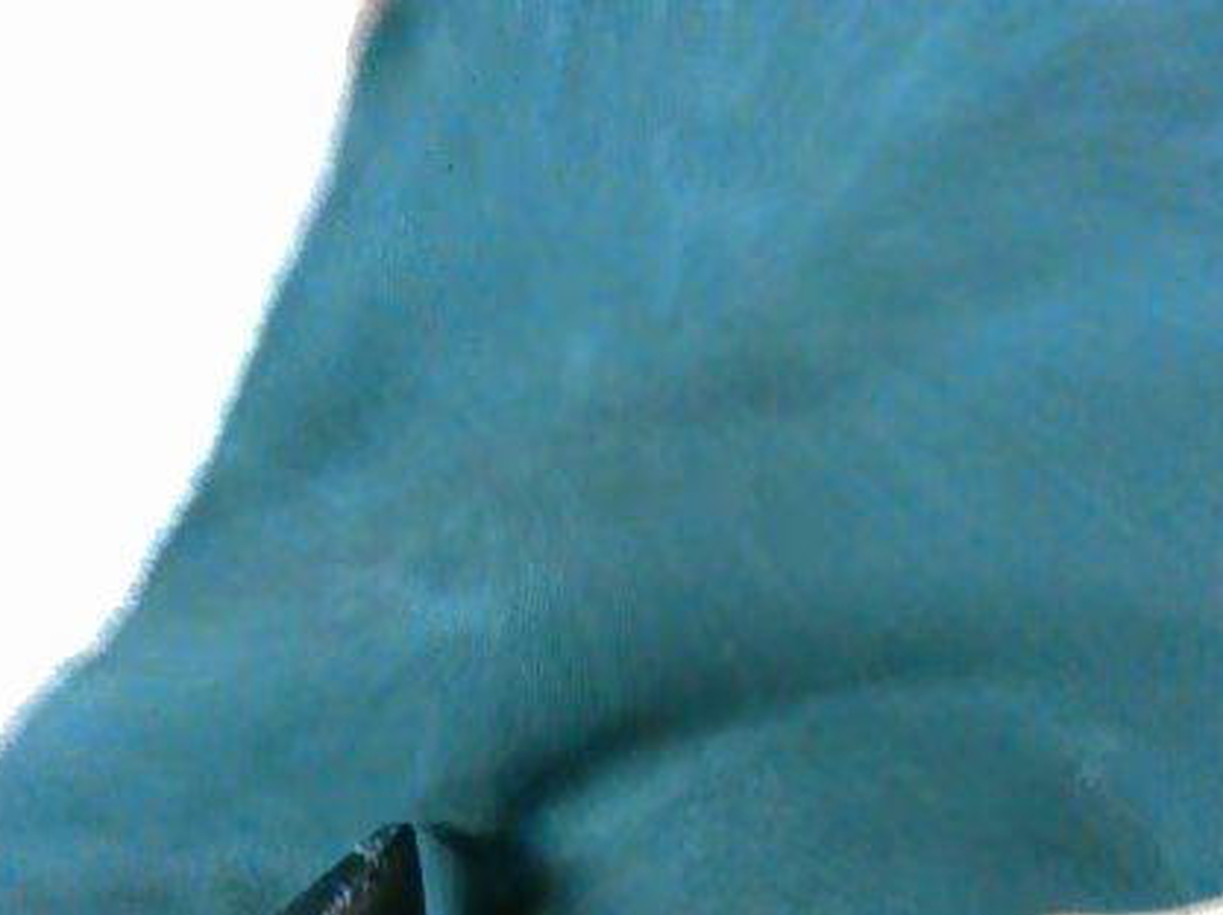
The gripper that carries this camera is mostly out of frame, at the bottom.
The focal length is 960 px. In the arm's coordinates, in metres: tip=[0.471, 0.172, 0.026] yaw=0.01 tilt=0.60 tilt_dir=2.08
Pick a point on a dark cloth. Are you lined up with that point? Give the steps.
Dark cloth: pixel (907, 497)
Going straight down, the gripper lands at: (719, 836)
Gap right in the picture ≈ 0.021 m
Gap up in the picture ≈ 0.041 m
Picture right, in the arm's axes = (cos(yaw), sin(yaw)) = (cos(0.01), sin(0.01)) = (1.000, 0.010)
Picture up, in the arm's axes = (-sin(yaw), cos(yaw)) = (-0.010, 1.000)
Move = gap right × picture right + gap up × picture up = 0.021 × (1.000, 0.010) + 0.041 × (-0.010, 1.000) = (0.021, 0.041) m
Target = tip + move = (0.471, 0.172) + (0.021, 0.041) = (0.492, 0.213) m
Length of the move = √(0.021² + 0.041²) = 0.046 m
Lined up (within 0.02 m)? 0.046 ≥ 0.02, so no
